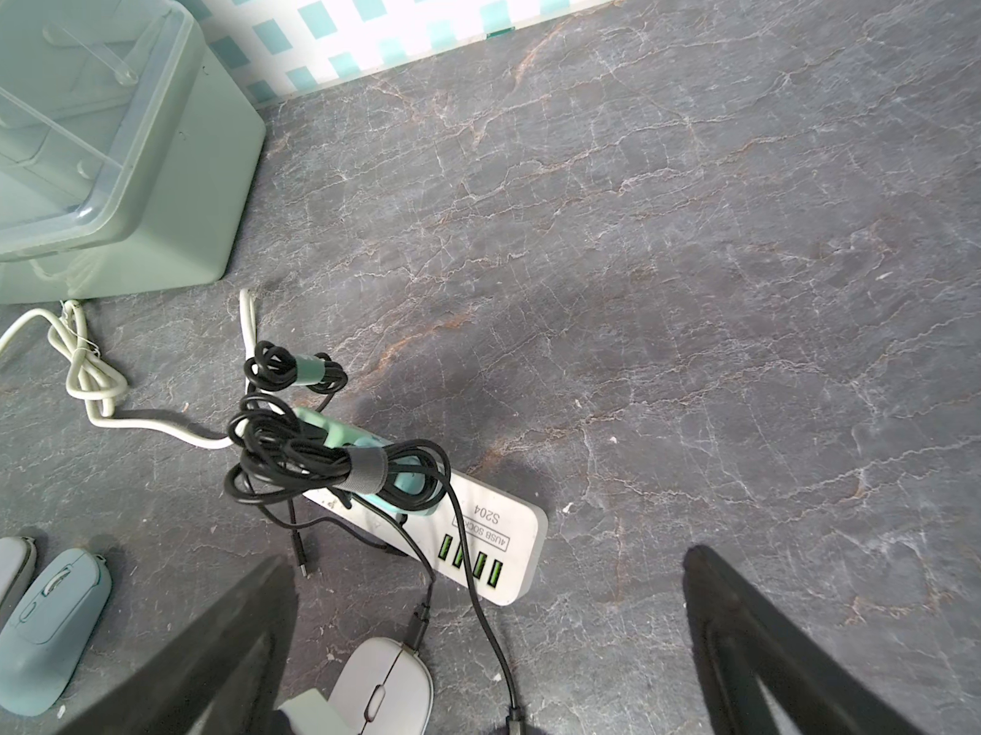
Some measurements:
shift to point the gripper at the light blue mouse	left 32.3 cm, down 21.6 cm
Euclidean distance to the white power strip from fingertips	14.0 cm
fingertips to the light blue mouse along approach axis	12.4 cm
